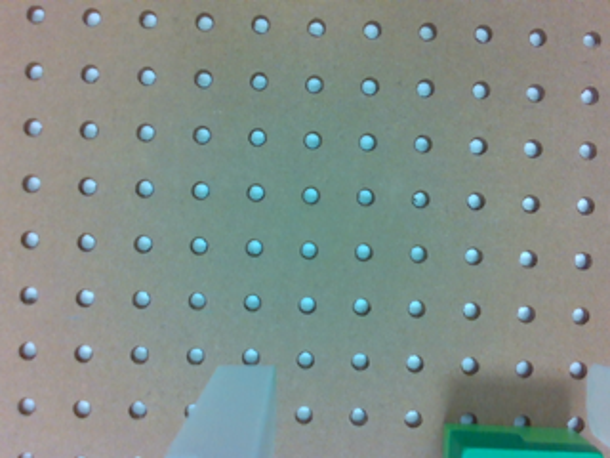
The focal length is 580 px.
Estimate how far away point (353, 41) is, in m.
0.27
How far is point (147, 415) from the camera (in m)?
0.27
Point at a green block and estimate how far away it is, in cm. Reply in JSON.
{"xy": [519, 441], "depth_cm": 25.3}
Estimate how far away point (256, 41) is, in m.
0.27
